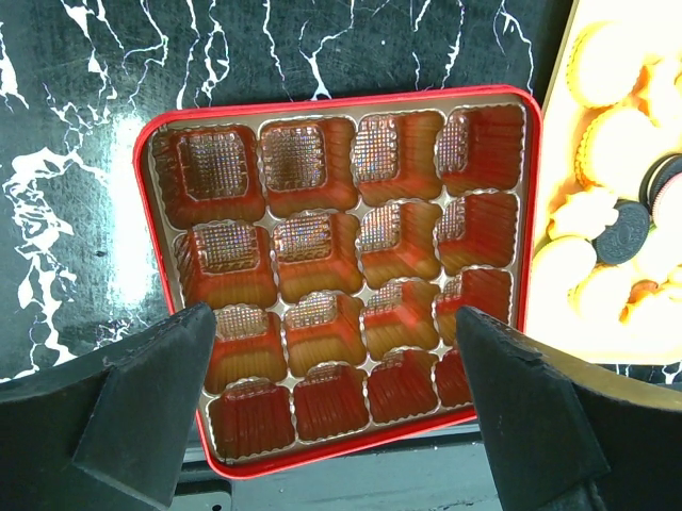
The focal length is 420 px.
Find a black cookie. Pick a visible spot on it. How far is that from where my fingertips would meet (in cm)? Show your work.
Where the fingertips would meet: at (337, 313), depth ≈ 14.9 cm
Black cookie: at (619, 244), depth ≈ 28.7 cm
Forward = object depth − fingertip depth = 28.7 − 14.9 = 13.8 cm
Right of the fingertips ≈ 19.5 cm
Down from the fingertips ≈ -3.0 cm
Distance = √(forward² + right² + down²) = √(13.8² + 19.5² + (-3.0)²) = 24.1 cm
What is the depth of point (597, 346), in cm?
32.8
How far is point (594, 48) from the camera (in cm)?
23.8
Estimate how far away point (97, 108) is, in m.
0.196
